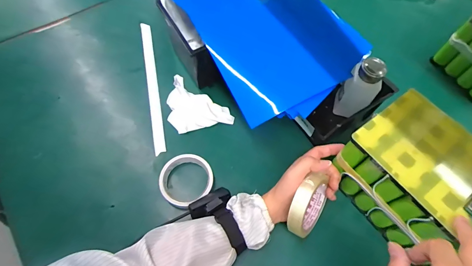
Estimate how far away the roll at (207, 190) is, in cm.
48.5
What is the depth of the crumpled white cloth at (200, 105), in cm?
55.1
